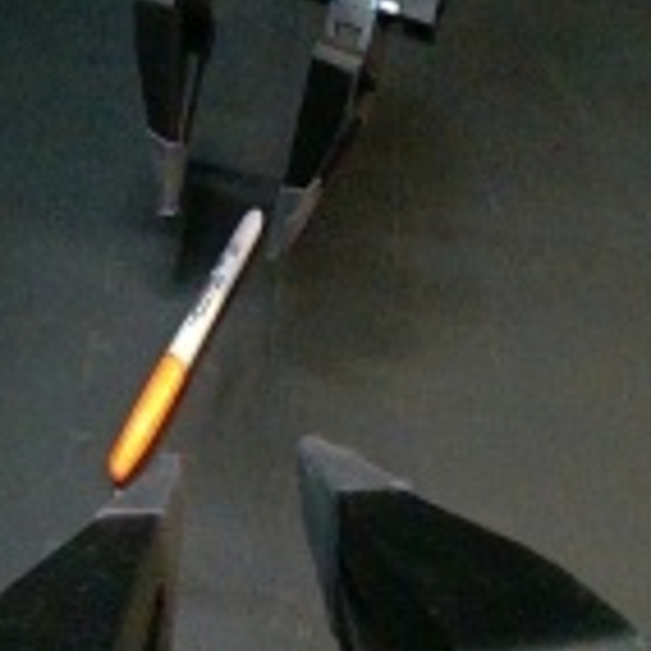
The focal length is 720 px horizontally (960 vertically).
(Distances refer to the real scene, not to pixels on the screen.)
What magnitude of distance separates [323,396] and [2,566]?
0.15 meters

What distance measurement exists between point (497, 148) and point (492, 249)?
59mm

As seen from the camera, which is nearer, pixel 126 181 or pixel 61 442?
pixel 61 442

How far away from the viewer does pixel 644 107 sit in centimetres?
45.7

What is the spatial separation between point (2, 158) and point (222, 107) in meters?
0.13

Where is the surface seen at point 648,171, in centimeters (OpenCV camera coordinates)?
(17.9, -6.4, 43.1)

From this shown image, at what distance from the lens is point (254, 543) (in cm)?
29.7

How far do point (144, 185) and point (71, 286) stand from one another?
2.46 inches

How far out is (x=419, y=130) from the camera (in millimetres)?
427

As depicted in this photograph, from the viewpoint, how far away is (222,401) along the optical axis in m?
0.33

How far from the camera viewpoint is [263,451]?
0.32 metres

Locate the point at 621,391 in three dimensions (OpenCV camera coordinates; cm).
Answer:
(13.7, 2.4, 35.6)

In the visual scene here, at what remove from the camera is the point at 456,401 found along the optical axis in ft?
1.12

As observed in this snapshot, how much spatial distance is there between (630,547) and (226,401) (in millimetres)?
179

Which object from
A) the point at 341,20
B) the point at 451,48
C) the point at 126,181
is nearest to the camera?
the point at 341,20

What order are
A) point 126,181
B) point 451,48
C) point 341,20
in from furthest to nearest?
point 451,48, point 126,181, point 341,20

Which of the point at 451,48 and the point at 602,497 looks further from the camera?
the point at 451,48

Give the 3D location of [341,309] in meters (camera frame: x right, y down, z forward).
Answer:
(0.007, -0.006, 0.360)

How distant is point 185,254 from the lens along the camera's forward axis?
1.193 ft

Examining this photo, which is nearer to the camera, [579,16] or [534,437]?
[534,437]

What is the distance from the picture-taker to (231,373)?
1.097 feet

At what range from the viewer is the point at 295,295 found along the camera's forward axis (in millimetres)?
360

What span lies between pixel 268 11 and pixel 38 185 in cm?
17.4
